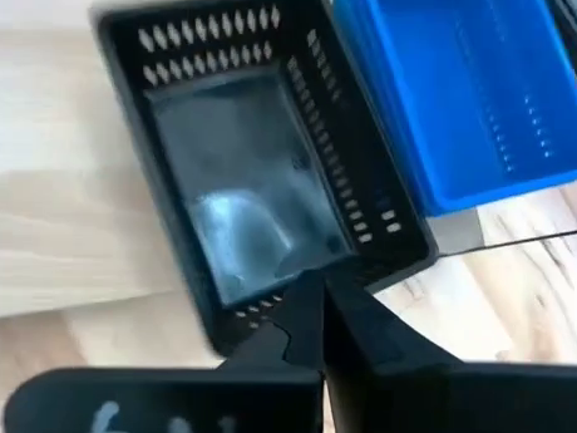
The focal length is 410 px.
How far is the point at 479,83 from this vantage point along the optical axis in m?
0.273

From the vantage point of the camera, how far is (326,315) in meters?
0.083

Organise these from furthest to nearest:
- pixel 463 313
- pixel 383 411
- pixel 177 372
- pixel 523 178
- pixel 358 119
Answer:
pixel 463 313 → pixel 523 178 → pixel 358 119 → pixel 383 411 → pixel 177 372

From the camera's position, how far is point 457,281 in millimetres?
316

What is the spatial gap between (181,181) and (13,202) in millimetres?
85

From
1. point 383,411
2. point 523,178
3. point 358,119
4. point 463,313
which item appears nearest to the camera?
point 383,411

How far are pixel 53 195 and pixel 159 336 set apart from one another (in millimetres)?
104

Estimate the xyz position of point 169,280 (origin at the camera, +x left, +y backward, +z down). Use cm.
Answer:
(6.4, -21.7, 3.4)

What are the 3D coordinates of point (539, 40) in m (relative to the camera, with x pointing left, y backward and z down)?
(-0.147, -0.240, -0.103)

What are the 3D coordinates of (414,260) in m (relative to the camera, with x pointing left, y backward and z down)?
(-0.063, -0.206, 0.022)

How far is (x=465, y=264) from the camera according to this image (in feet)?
1.056

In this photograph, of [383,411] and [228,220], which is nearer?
[383,411]

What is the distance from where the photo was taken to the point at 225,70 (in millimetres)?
248

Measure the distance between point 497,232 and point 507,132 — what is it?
104mm

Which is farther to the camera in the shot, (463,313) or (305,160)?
(463,313)

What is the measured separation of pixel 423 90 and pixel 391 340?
9.19 inches

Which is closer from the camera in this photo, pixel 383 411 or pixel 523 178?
pixel 383 411

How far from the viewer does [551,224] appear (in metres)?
0.357

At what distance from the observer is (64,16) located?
0.744 ft

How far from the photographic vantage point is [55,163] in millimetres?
210

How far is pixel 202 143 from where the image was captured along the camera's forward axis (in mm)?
237

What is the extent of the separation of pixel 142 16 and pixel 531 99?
8.90 inches

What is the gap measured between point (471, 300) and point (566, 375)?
12.15 inches
